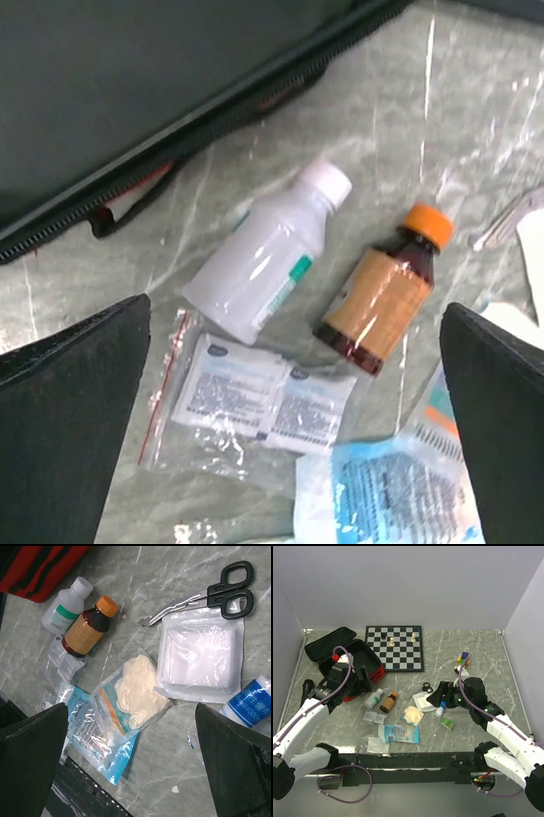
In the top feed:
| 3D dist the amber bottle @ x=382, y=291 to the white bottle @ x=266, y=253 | 6.9 cm |
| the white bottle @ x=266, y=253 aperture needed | 4.0 cm |
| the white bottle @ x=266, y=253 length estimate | 10.0 cm |
